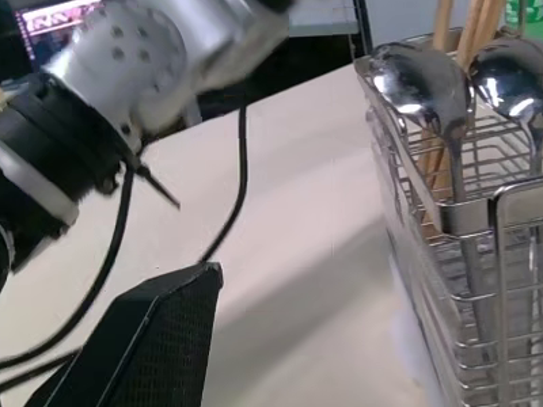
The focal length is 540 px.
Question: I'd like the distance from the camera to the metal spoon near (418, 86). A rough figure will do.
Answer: about 205 mm

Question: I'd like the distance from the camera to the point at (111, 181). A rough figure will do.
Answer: about 273 mm

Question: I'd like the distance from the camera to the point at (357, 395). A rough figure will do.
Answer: about 275 mm

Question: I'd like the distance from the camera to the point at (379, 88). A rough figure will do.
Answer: about 210 mm

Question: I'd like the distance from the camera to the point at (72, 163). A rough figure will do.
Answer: about 255 mm

